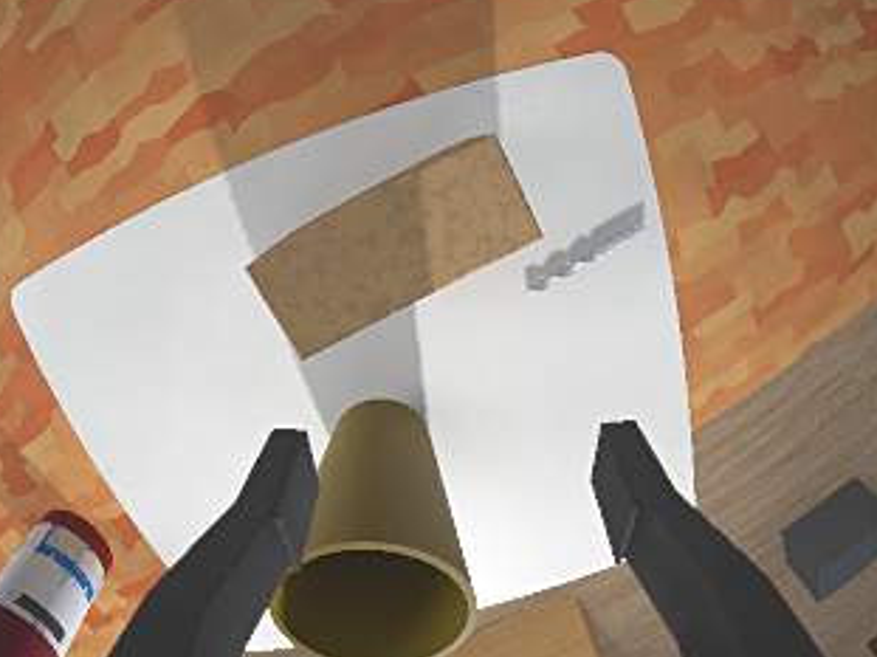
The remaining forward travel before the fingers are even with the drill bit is 0.111 meters.
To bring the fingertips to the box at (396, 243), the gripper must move 0.016 meters to the left, 0.041 meters up and 0.043 meters forward.
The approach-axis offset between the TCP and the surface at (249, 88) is 0.115 meters.
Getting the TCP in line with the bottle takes 0.219 meters to the left and 0.124 meters down.
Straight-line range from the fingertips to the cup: 0.099 meters.
